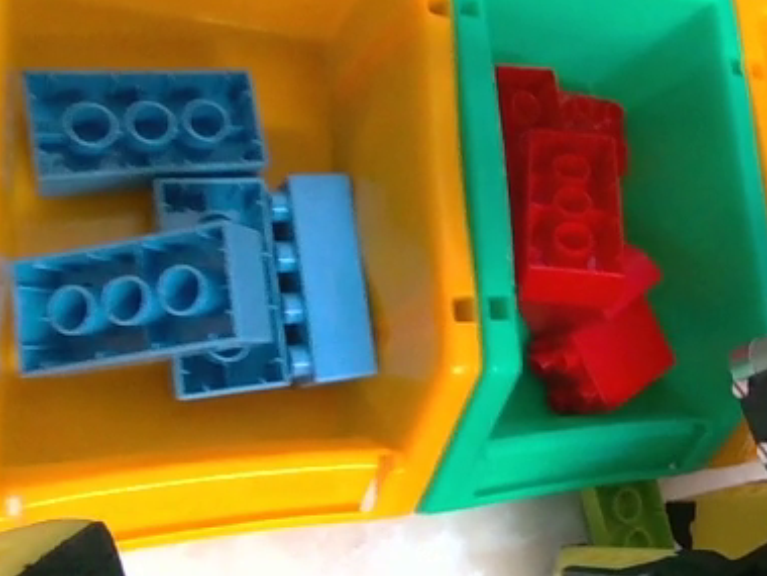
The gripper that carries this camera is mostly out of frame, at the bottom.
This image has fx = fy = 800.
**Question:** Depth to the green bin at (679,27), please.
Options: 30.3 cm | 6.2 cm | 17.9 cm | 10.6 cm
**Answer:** 30.3 cm

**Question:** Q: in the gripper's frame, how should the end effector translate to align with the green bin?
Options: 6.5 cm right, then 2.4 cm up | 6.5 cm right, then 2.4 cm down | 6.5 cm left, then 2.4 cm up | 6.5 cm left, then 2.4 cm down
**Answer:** 6.5 cm right, then 2.4 cm up

